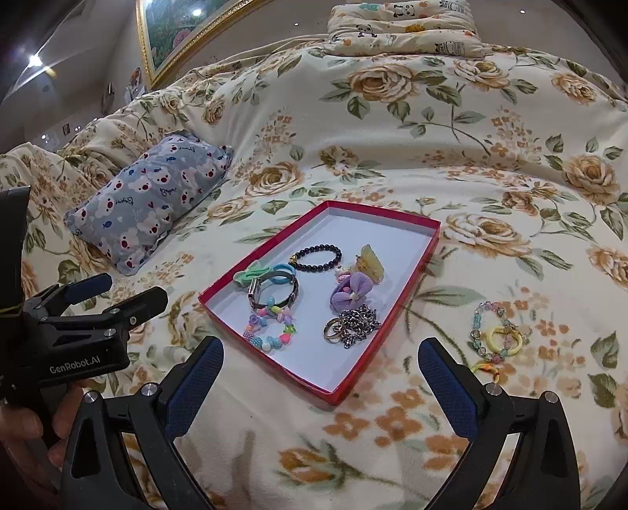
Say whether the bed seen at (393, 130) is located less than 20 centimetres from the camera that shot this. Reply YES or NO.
NO
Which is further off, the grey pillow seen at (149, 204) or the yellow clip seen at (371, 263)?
The grey pillow
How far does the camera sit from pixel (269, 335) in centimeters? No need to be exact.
Around 25 centimetres
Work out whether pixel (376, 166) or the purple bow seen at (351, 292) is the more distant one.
Pixel (376, 166)
